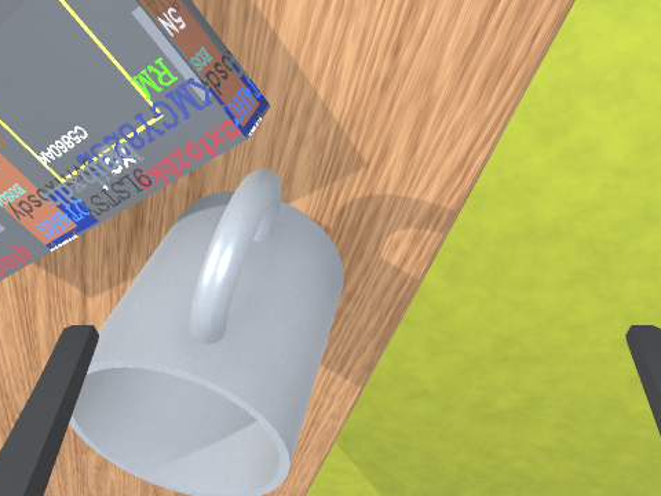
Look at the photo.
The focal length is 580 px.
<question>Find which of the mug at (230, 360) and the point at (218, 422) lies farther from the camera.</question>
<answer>the point at (218, 422)</answer>
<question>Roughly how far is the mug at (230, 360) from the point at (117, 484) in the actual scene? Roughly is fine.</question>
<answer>301 mm</answer>
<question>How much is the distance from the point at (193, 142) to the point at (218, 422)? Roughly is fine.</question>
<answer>106 mm</answer>
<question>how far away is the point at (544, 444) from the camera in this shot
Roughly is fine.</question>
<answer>1414 mm</answer>
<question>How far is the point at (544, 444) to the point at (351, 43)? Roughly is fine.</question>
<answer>1460 mm</answer>
